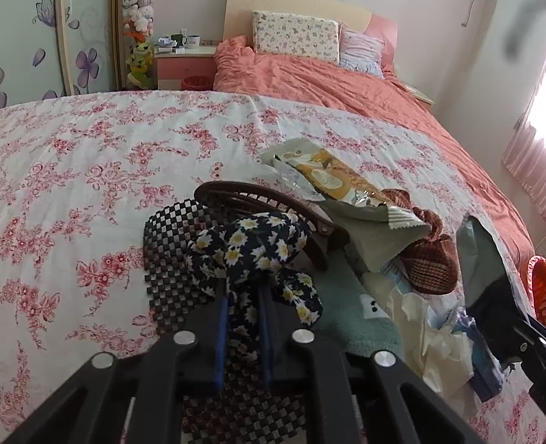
Looking at this photo, what's the depth of the spot at pixel column 153, row 268 in mm? No need to be exact. Answer: It's 150 millimeters away.
Checking: how far is the spot at pixel column 213, row 217 from the spot at pixel column 430, row 156 in mm? No need to be exact. Answer: Just about 366 millimeters.
Is the gap between the camera and the spot at pixel column 430, row 156 smaller than 600 millimeters? Answer: yes
Does the gap between the lens and the spot at pixel column 247, row 196 exceed 400 millimeters? Answer: no
I need to know: is the spot at pixel column 250, row 342 over 80 millimeters from the camera? Answer: yes
Tell me which of the spot at pixel column 213, row 217 and the spot at pixel column 367, row 340 is more distant from the lens. Answer: The spot at pixel column 213, row 217 is the farther one.
So how far away from us is the spot at pixel column 184, row 125 in this picture in mm? No need to be exact. Answer: The camera is 271 millimeters from the spot at pixel column 184, row 125.
